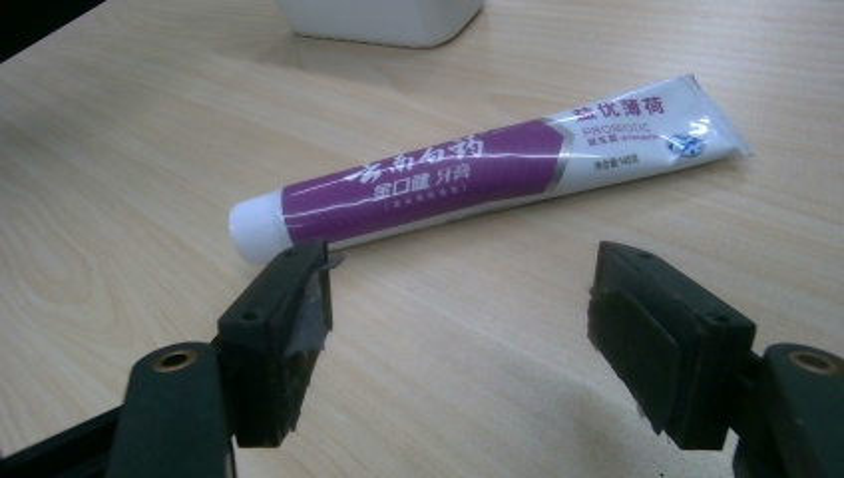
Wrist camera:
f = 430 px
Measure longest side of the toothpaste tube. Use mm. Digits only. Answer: 196
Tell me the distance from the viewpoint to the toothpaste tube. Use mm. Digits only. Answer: 161
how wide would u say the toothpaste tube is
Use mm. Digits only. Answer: 29
